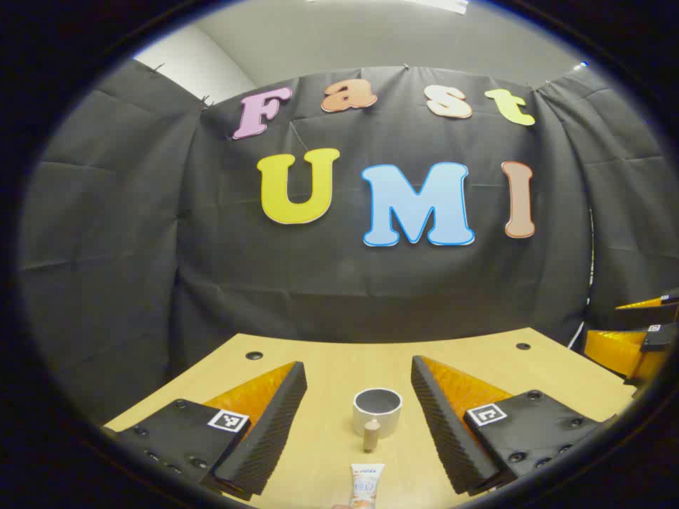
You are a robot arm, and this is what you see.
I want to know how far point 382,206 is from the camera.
29.4 in.
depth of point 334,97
30.3 in.
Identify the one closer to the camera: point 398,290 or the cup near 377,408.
The cup near 377,408.
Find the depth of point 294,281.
32.1 in.
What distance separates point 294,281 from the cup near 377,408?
23.1 in.
